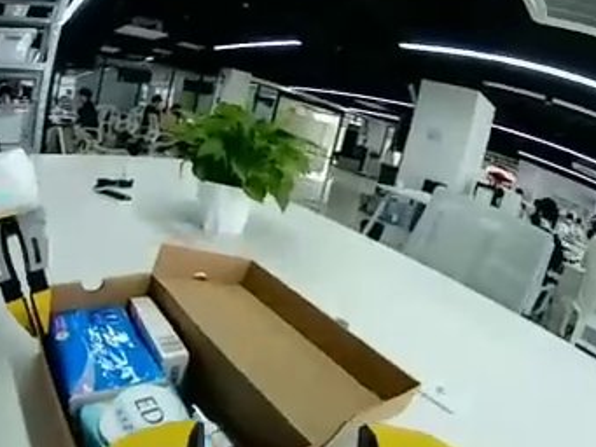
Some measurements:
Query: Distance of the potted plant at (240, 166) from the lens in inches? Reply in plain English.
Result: Measured from the camera, the potted plant at (240, 166) is 33.2 inches away.
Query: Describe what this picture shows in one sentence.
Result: An open cardboard box holding a blue pack and other items sits on a white table near a potted plant, with yellow-tipped grippers in view and an office behind.
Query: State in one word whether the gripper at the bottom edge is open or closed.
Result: Open
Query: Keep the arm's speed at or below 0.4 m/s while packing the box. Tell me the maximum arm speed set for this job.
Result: 0.4 m/s
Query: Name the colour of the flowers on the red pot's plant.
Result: The pot is white, not red, and its plant shows only green leaves.
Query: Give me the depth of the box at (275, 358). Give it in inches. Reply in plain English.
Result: The camera is separated from the box at (275, 358) by 13.8 inches.
